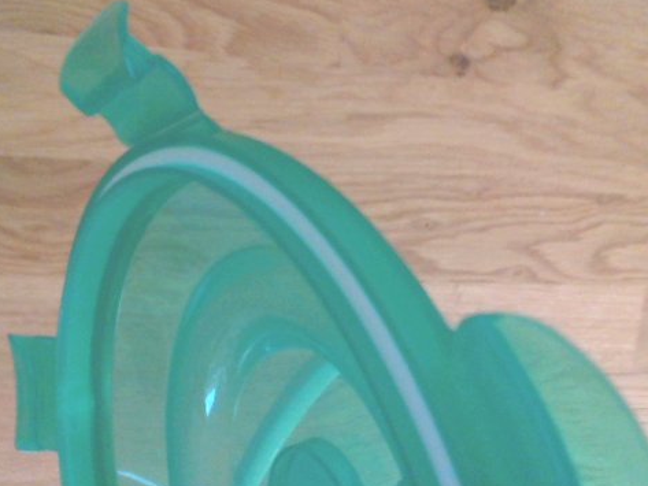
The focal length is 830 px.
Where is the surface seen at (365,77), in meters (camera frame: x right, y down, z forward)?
(0.020, -0.080, 0.403)

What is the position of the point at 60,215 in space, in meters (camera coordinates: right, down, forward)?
(-0.116, -0.012, 0.365)

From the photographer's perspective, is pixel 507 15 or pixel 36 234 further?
pixel 507 15

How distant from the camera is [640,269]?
482 mm

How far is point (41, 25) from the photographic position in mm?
352

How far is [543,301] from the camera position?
18.16 inches

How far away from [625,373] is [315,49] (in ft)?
0.872

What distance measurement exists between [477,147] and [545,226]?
0.202 ft

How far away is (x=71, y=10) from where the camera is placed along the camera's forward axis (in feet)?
1.165

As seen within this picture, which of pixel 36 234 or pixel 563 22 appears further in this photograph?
pixel 563 22

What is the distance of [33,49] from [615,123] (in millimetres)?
301

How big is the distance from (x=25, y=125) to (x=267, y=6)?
0.121 meters

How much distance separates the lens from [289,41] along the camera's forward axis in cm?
38.8

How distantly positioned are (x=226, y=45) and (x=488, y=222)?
166 mm

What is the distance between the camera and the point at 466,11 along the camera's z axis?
415 mm

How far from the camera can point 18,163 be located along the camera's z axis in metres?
0.356

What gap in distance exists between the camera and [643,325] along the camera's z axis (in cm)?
49.1

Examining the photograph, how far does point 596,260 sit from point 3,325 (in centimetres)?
31.2

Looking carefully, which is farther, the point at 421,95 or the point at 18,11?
the point at 421,95

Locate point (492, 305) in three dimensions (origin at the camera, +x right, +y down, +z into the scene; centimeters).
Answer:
(9.1, 3.4, 45.1)

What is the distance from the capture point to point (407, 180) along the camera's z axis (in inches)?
16.59
